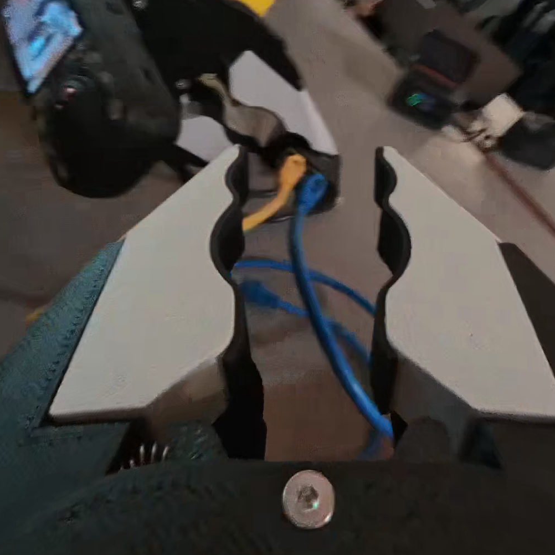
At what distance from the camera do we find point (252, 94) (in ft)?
0.729

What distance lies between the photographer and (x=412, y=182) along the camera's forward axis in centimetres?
10.7

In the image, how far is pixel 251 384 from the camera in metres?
0.308

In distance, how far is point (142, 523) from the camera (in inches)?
2.20

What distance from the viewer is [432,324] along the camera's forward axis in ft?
0.252

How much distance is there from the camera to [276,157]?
26.2 centimetres

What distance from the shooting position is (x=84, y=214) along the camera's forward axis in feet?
1.057

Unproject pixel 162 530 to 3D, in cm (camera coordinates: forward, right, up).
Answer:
(5.5, -1.2, -2.6)

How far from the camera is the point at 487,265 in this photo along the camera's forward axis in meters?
0.086

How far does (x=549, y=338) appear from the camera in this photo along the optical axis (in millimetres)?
73
